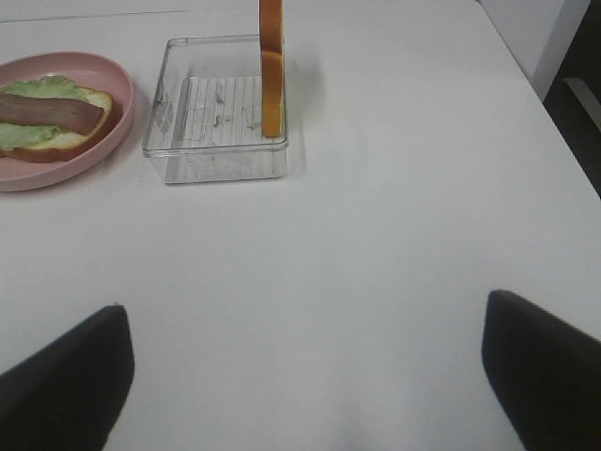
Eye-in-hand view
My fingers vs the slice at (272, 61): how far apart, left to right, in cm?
left: 1.8
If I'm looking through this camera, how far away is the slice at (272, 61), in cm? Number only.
42.4
